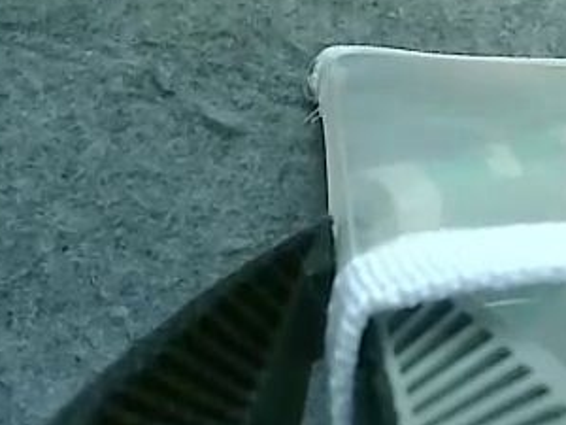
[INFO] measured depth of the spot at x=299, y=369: 12.0 cm.
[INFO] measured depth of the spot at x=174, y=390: 10.3 cm.
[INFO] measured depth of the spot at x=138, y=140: 30.2 cm.
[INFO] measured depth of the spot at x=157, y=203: 30.1 cm.
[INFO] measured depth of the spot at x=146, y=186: 30.1 cm.
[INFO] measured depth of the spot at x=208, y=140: 30.0 cm.
